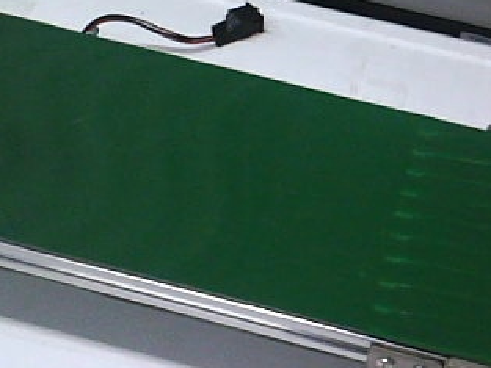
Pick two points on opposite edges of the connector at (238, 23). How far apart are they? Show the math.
Physical size ≈ 3.7 cm
Endpoints: (213, 33), (260, 15)
Apparent size = √((260 − 213)² + (33 − 15)²) = 50 px
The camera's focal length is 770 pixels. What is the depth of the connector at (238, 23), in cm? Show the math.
Distance = focal length × physical size / apparent size = 770 × 3.7 / 50 = 57.0 cm
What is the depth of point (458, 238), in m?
0.377
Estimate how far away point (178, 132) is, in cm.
40.5
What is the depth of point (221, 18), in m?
0.582
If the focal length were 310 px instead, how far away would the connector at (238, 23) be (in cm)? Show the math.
Distance = focal length × physical size / apparent size = 310 × 3.7 / 50 = 22.9 cm
